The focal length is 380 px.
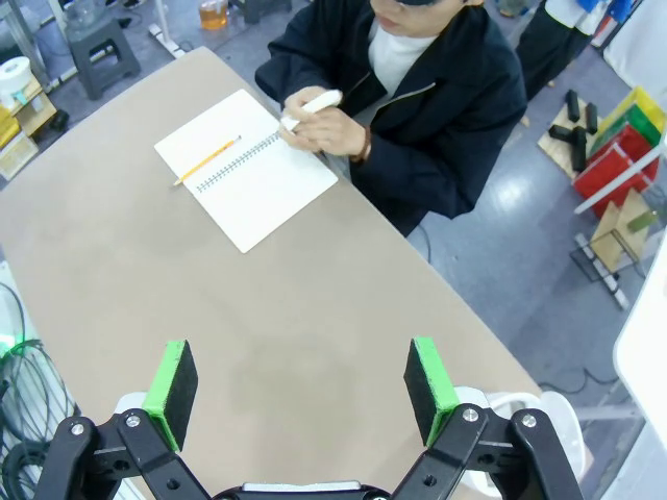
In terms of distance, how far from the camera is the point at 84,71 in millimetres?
1452

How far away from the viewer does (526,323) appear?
5.077ft

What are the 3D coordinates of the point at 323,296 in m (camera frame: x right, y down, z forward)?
(-0.016, 0.056, 0.578)

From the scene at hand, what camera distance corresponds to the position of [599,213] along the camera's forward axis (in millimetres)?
1745

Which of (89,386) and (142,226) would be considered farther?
(142,226)

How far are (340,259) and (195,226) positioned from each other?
0.243 m

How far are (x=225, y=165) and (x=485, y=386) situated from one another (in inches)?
22.68

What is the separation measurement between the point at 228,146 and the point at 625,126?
2.008 metres

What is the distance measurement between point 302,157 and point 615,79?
10.817 feet

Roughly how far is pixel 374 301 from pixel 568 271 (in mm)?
1550

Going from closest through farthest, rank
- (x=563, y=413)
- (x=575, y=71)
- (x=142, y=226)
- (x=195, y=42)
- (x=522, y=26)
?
(x=563, y=413)
(x=142, y=226)
(x=522, y=26)
(x=195, y=42)
(x=575, y=71)

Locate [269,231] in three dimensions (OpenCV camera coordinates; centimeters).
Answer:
(-10.4, -4.5, 60.1)

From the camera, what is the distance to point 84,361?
0.500 m

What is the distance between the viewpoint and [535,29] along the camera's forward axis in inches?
49.49

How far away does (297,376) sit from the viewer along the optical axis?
53.6cm

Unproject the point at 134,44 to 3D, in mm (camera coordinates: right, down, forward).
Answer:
(-1194, -1294, 1787)

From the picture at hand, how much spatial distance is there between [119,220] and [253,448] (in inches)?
17.09

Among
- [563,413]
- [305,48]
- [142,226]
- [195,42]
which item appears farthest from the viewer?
[195,42]

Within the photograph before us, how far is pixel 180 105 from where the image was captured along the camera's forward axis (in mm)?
663

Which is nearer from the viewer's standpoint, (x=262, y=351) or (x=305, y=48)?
(x=262, y=351)

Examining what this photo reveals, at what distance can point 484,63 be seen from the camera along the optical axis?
0.489 meters

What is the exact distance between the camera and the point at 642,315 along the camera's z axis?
0.643 meters

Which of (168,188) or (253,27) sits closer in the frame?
(168,188)
